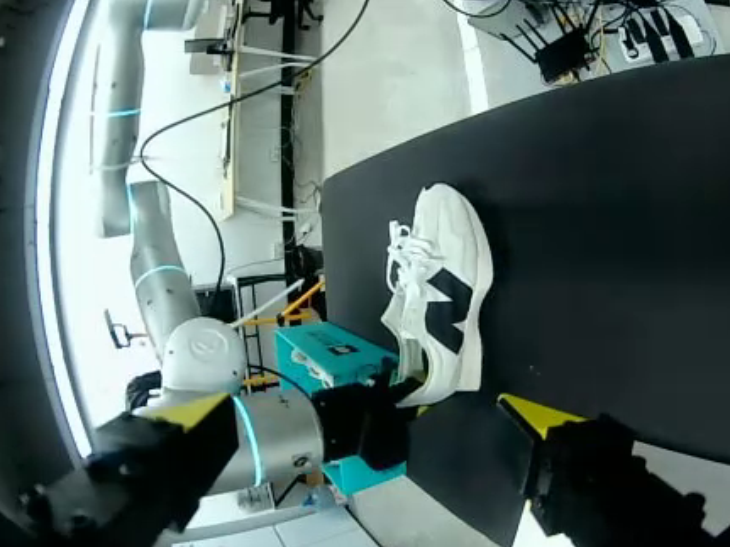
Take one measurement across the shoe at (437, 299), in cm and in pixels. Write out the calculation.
Real size ≈ 28.8 cm
Edges: (429, 404), (446, 184)
Size in the image = √((446 − 429)² + (404 − 184)²) = 221 px
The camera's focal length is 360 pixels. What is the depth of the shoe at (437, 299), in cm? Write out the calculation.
Depth = focal length × real size / size in the image = 360 × 28.8 / 221 = 46.9 cm
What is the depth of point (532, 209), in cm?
40.3
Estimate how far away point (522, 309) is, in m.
0.431
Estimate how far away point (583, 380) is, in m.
0.351
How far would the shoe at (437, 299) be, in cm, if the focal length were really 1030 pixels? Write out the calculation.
Depth = focal length × real size / size in the image = 1030 × 28.8 / 221 = 134.2 cm
